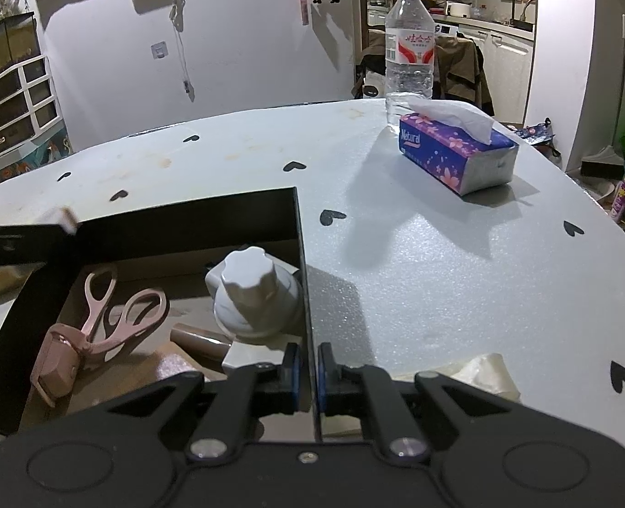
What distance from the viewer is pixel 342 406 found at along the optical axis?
8.3cm

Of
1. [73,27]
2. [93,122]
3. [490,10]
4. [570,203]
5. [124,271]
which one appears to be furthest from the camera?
[490,10]

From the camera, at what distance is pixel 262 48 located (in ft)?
3.207

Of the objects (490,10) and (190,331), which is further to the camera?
(490,10)

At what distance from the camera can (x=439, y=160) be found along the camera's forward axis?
0.332 metres

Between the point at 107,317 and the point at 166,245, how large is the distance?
0.077 metres

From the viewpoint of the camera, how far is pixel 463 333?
205 millimetres

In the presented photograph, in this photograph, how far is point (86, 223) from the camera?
222mm

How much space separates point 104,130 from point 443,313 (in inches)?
52.14

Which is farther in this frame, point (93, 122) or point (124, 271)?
point (93, 122)

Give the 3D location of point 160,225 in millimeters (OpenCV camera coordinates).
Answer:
(-111, -21, 232)

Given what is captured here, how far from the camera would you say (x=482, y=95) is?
3.278 ft

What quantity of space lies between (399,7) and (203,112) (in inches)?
35.83

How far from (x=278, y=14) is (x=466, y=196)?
0.959m

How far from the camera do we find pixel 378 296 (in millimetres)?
235

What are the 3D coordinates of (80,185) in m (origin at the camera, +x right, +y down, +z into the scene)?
(-0.362, -0.110, 0.435)

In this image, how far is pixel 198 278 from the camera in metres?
0.258

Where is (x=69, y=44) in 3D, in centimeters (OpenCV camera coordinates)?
(-87.2, -77.0, 81.7)

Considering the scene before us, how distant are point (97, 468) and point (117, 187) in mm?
454

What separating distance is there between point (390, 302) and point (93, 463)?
21.0 centimetres

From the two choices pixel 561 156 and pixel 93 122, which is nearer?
pixel 93 122

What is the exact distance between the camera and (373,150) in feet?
1.362

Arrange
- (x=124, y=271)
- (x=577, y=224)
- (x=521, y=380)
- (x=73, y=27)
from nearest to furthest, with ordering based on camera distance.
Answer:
(x=521, y=380), (x=124, y=271), (x=577, y=224), (x=73, y=27)
